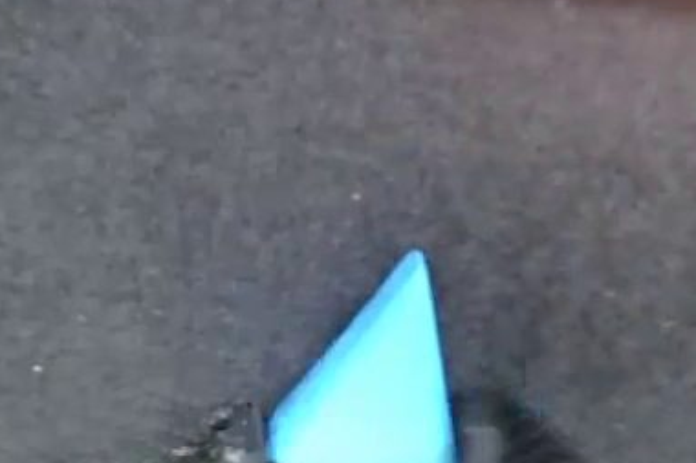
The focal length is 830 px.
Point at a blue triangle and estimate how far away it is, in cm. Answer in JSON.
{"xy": [361, 430], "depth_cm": 11.2}
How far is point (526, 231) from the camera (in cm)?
10.8
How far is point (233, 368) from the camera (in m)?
0.12
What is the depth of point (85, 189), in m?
0.10
